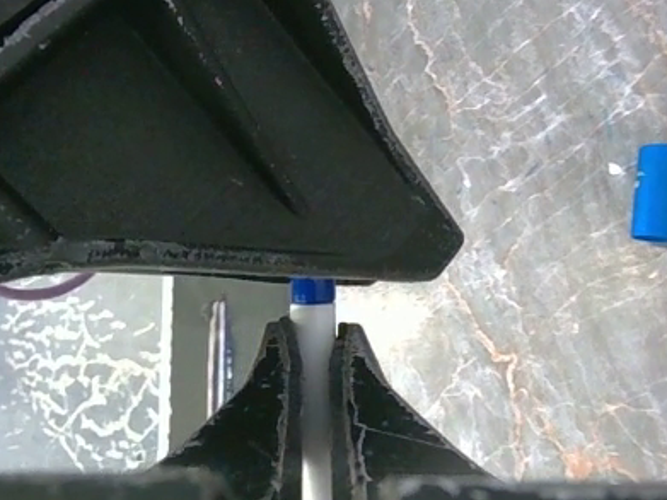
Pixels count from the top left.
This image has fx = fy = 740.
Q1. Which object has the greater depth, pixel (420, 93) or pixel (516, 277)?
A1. pixel (420, 93)

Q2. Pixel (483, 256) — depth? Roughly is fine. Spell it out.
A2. thirty centimetres

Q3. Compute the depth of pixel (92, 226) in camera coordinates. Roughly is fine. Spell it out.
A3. ten centimetres

